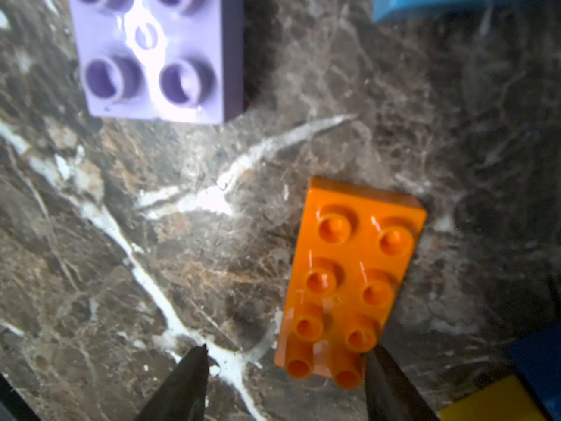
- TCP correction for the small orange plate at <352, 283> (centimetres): right by 2.0; up by 2.9
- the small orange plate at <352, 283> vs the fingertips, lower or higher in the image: higher
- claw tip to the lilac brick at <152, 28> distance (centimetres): 9.4
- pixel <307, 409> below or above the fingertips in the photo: below
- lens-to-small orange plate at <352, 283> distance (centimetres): 8.5
